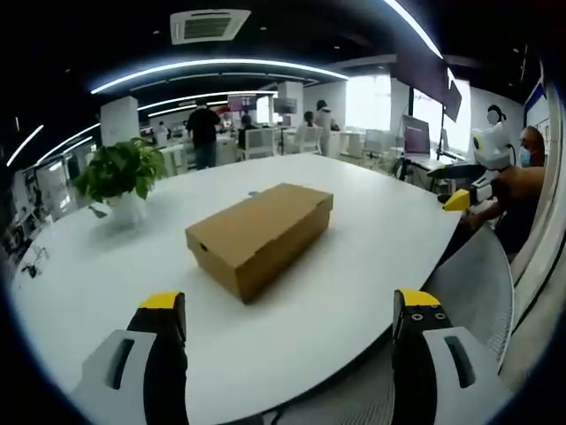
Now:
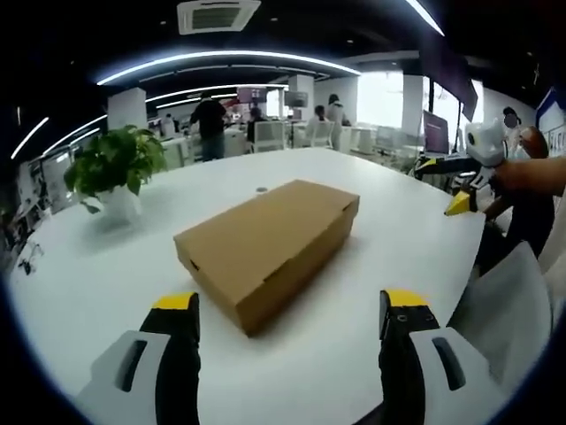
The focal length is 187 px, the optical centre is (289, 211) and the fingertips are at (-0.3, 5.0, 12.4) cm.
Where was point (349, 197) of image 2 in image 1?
[324, 195]
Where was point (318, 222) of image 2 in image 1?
[297, 214]
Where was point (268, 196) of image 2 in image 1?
[258, 197]
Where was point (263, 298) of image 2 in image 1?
[255, 268]
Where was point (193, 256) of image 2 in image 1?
[202, 240]
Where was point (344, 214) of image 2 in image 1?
[319, 208]
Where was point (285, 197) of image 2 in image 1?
[272, 197]
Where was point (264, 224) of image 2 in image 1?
[255, 217]
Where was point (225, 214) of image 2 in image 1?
[223, 212]
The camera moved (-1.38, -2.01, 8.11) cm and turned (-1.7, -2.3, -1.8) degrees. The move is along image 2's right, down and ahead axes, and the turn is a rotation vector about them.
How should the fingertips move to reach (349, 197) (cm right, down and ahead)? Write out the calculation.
In image 1: (324, 195)
Lens distortion: too large to triangulate
Depth by eye ≈ 34.2 cm
Right of the camera ≈ 11.4 cm
Down from the camera ≈ -2.5 cm
Offset = (right, down, depth) - fingertips = (11.4, -2.5, 34.2) - (-0.3, 5.0, 12.4) = (11.7, -7.5, 21.8) cm
Between the fingers? no
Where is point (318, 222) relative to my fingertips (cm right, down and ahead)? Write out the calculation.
In image 1: (297, 214)
Lens distortion: too large to triangulate
Depth by eye ≈ 27.0 cm
Right of the camera = (x - centre x) × depth / focal length = (318 - 289) × 27.0 / 187 = 4.2 cm
Down from the camera = (y - centre y) × depth / focal length = (222 - 211) × 27.0 / 187 = 1.6 cm
Offset = (right, down, depth) - fingertips = (4.2, 1.6, 27.0) - (-0.3, 5.0, 12.4) = (4.5, -3.4, 14.6) cm
Between the fingers? no
